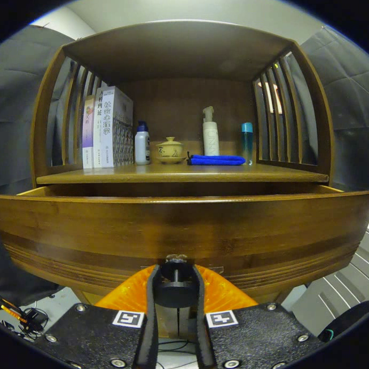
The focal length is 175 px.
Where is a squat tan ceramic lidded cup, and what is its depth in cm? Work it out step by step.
Location: (170, 150)
Edges: (157, 150), (183, 150)
Size in the image = 183 − 157 = 26 px
True size ≈ 7.1 cm
Distance from the camera = focal length × true size / size in the image = 175 × 7.1 / 26 = 47.8 cm
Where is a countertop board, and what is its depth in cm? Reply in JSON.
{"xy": [181, 175], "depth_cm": 23.4}
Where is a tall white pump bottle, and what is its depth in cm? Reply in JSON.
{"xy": [210, 133], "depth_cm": 46.2}
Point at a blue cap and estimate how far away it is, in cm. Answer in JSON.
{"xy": [142, 127], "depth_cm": 43.8}
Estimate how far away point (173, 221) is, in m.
0.136
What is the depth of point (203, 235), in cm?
13.7
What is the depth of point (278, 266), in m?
0.143
